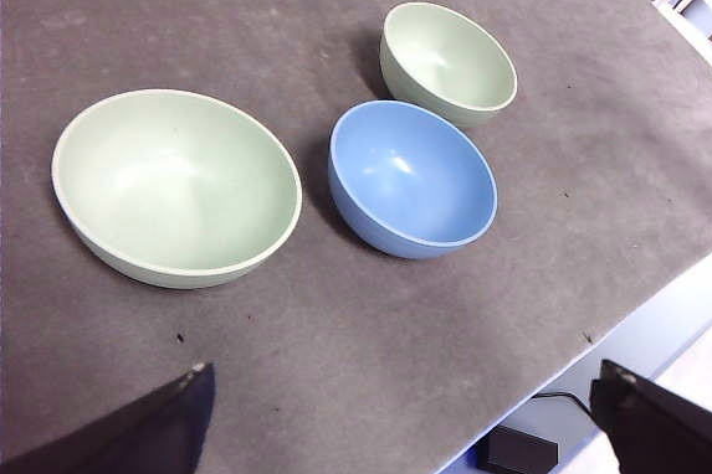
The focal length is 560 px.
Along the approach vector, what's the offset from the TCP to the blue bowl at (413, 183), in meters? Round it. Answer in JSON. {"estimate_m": 0.37}
